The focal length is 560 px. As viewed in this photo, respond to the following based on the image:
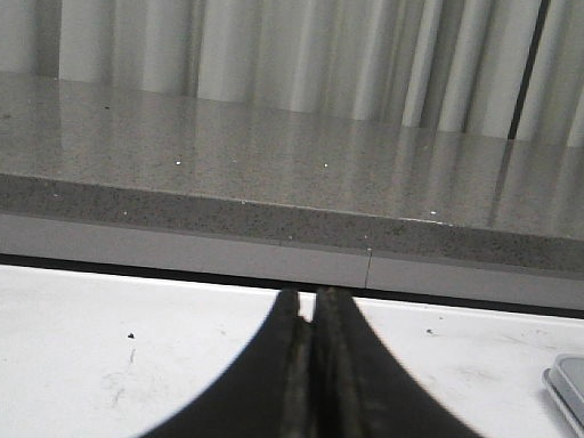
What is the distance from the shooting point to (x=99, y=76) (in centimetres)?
115.6

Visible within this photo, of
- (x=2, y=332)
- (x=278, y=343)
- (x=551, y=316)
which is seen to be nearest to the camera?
(x=278, y=343)

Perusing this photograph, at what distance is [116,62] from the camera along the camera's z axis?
46.13 inches

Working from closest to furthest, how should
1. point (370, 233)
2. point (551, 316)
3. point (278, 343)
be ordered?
point (278, 343), point (370, 233), point (551, 316)

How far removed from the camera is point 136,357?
46.5cm

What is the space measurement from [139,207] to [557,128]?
99.4 cm

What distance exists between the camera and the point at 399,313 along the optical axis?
58.5 centimetres

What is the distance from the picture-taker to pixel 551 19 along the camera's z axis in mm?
1117

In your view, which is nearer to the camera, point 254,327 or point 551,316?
point 254,327

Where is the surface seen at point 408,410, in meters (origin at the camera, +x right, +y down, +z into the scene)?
(0.016, 0.025, 0.075)

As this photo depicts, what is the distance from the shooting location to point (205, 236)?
58.8 centimetres

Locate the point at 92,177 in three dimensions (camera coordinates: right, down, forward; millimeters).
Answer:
(-202, -43, 582)

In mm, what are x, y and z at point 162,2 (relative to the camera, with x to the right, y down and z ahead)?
(-255, -427, 1113)

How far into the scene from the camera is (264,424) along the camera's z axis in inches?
2.72

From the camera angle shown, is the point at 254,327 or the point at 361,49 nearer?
the point at 254,327

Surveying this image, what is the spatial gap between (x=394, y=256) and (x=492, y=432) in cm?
21.9

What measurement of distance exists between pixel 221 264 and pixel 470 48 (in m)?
0.803

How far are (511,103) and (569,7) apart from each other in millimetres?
221

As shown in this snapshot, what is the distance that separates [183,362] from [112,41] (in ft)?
2.901

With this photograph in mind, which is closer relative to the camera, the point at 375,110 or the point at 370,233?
the point at 370,233

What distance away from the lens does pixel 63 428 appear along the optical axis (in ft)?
1.256

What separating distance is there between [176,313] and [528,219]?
402 mm

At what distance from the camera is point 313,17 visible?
110.8cm
